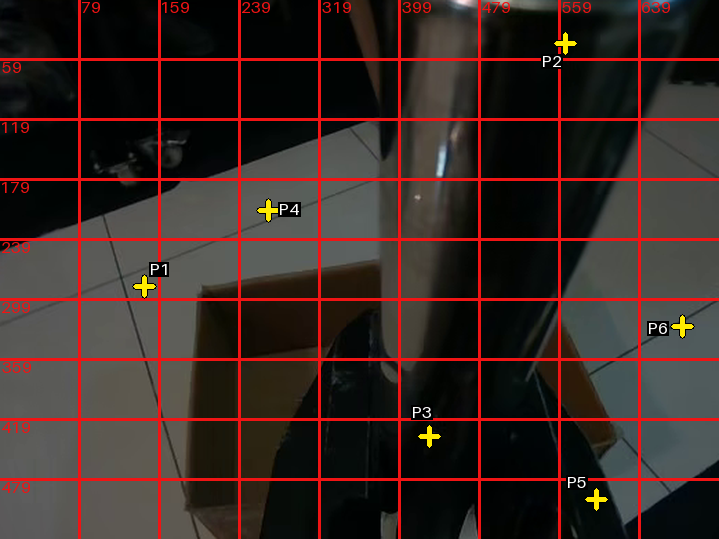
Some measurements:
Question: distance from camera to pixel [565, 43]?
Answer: 4 centimeters

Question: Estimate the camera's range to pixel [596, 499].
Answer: 6 centimeters

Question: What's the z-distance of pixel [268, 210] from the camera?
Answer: 98 centimeters

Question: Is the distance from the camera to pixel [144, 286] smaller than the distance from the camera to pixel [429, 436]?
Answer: Nope

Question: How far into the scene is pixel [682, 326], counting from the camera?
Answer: 77 centimeters

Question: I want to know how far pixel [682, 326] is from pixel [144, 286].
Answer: 82 centimeters

